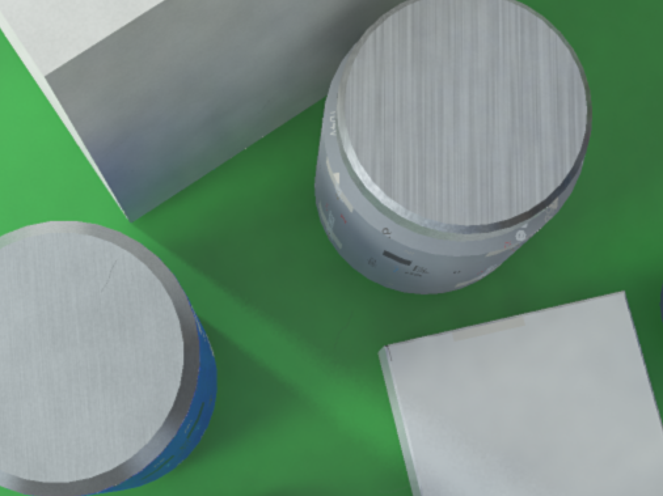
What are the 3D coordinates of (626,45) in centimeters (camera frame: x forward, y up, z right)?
(46.1, 7.4, 10.8)

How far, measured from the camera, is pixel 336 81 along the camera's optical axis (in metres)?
0.36

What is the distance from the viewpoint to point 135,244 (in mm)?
332

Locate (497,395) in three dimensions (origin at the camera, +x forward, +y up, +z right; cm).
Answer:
(41.0, -4.8, 5.4)

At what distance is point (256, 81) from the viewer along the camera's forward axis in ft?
1.25

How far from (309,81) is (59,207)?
0.10 meters

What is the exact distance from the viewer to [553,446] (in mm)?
408

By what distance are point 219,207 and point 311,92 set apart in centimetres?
5.3

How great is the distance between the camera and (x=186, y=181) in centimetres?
43.7

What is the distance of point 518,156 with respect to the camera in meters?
0.34

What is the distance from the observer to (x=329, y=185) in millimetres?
378

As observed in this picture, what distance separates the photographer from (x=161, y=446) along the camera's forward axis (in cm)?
32.3

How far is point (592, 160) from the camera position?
45.3cm

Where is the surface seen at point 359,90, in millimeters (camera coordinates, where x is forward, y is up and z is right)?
(344, 43, 8)
